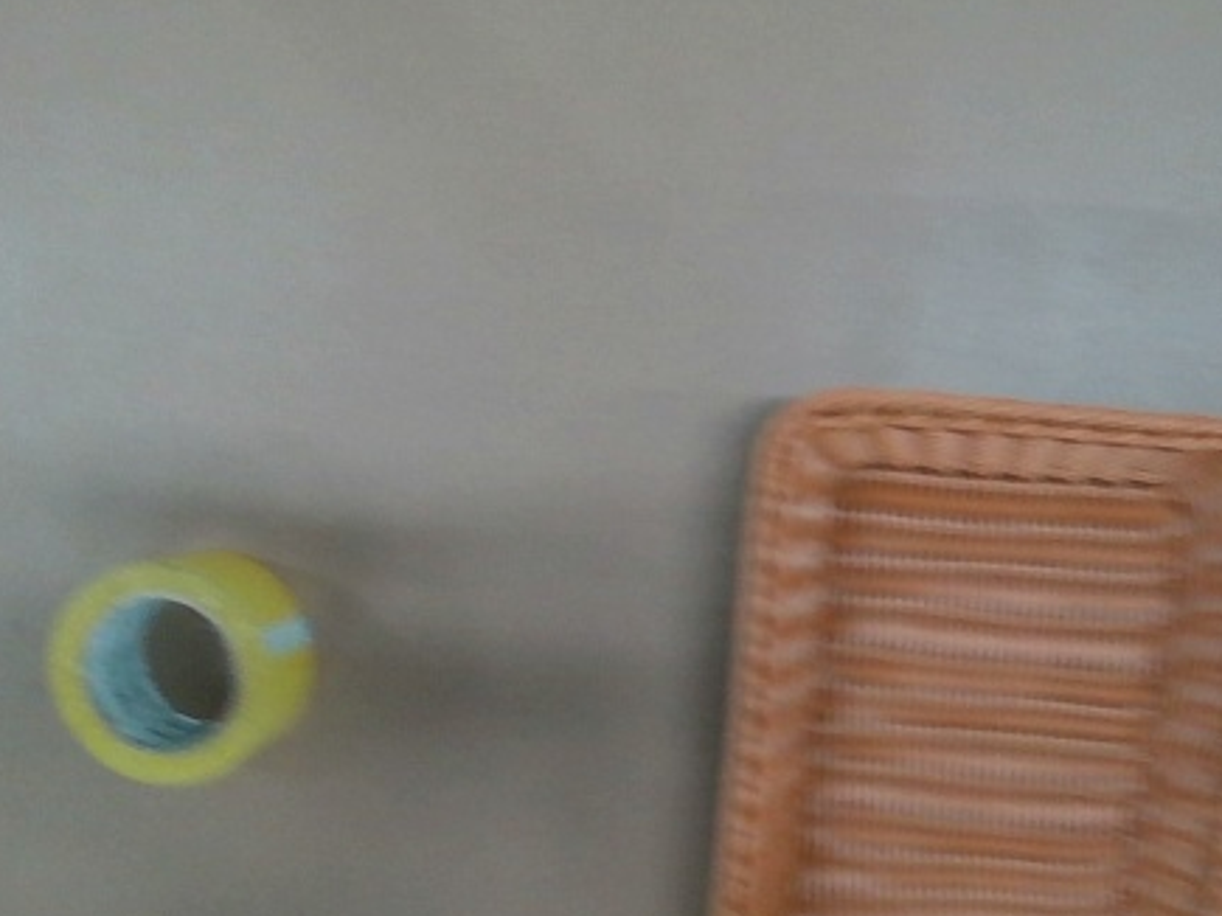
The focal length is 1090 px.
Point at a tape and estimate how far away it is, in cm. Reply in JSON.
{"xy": [136, 720], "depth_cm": 53.3}
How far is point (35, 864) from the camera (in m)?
0.586
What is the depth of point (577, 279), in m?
0.523
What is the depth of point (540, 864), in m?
0.574
